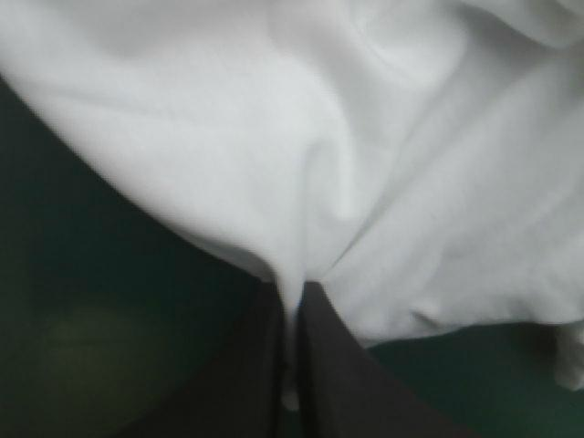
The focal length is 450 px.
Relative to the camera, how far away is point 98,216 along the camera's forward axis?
0.368ft

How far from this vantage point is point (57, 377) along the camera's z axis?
0.116 metres

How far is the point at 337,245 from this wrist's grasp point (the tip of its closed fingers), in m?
0.022

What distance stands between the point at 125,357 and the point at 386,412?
78 millimetres

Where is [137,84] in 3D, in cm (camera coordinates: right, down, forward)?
(-3.8, -2.8, 11.5)

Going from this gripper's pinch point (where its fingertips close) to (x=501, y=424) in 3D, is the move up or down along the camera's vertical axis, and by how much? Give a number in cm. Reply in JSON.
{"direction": "down", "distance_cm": 3.8}

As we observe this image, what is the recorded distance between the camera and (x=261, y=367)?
0.255 ft

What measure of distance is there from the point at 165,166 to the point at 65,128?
2.5 cm

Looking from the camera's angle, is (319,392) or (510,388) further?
(510,388)

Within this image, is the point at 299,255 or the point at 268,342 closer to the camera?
the point at 268,342

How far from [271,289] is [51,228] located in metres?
0.056

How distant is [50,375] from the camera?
4.57 inches

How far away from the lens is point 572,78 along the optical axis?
13.2 centimetres

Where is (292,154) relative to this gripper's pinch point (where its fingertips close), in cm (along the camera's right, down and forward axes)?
(-0.1, -4.3, 0.1)

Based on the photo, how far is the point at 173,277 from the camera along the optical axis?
0.383 feet

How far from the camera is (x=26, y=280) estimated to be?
0.367ft

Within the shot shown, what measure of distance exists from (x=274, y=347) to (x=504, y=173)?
0.088 meters

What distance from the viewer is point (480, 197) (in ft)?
0.432

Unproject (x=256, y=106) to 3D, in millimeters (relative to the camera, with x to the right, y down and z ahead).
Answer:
(-8, -24, 121)

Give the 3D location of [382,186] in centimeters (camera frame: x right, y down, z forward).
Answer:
(2.6, -0.3, 12.7)

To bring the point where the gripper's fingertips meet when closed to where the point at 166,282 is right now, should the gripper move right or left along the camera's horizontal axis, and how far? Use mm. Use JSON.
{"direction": "left", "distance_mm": 33}

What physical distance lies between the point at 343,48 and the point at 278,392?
0.287ft

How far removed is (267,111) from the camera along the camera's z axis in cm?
12.1

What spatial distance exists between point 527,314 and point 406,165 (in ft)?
0.183
